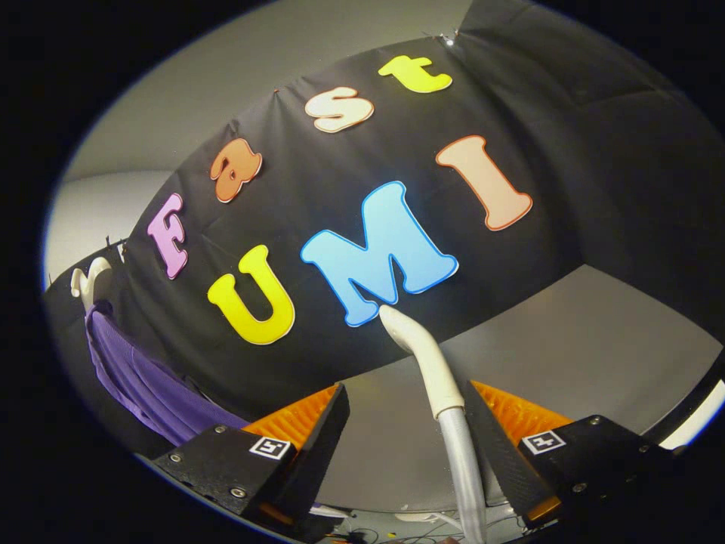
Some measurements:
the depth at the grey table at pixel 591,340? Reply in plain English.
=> Roughly 192 millimetres.
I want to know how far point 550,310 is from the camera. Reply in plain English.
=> About 293 millimetres from the camera.
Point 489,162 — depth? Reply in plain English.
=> Point 489,162 sits about 541 millimetres away.
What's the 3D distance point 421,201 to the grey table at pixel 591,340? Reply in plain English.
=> It's about 517 millimetres.
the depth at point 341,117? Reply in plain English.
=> 604 millimetres.
